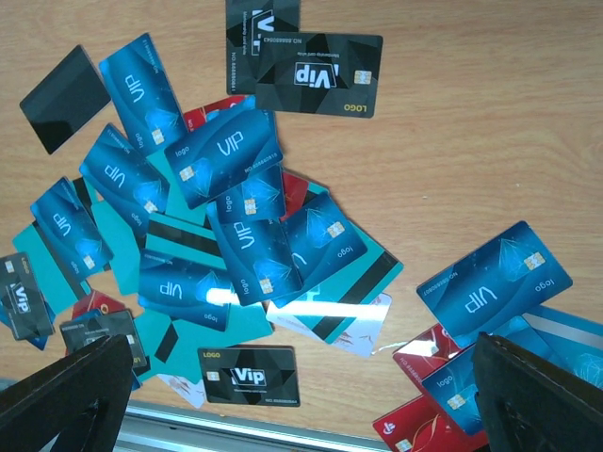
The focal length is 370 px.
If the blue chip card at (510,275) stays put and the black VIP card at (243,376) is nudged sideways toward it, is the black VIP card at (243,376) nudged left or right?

right

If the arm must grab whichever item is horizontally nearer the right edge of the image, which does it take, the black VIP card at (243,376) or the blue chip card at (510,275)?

the blue chip card

